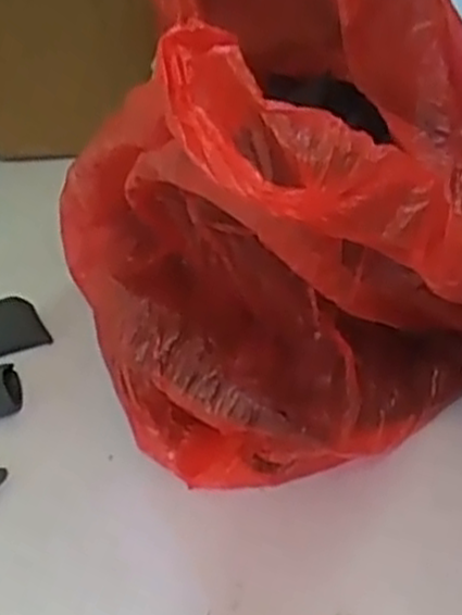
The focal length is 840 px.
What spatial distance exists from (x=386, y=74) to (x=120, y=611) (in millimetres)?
311

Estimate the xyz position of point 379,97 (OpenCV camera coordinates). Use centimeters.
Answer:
(8.0, -11.3, 44.6)

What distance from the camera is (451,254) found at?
34.7 centimetres

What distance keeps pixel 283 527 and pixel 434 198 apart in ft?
0.719

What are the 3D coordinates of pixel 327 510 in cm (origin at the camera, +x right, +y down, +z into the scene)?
(5.1, 10.6, 44.2)

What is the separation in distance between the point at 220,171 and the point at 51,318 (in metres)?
0.321

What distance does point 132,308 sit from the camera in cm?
45.2

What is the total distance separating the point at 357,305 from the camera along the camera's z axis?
402 mm

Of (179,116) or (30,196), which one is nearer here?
(179,116)

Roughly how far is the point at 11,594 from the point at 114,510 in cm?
6.5

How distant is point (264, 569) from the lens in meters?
0.421

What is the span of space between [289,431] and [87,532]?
0.122 meters

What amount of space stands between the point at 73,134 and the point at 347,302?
1.273 feet

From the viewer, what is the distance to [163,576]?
1.396ft

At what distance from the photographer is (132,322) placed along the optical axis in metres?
0.444

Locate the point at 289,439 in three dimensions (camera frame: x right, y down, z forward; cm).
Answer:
(3.0, 6.6, 42.3)

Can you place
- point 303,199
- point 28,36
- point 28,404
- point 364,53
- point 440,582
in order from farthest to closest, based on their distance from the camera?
point 28,36 > point 28,404 > point 364,53 > point 440,582 > point 303,199

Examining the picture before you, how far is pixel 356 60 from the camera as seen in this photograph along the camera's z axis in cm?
46.6

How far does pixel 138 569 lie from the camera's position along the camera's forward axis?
43.0 cm

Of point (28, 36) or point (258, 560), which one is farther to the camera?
point (28, 36)

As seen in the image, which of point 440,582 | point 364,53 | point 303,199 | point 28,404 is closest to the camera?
point 303,199

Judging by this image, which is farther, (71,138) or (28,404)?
(71,138)

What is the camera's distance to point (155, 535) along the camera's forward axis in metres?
0.443
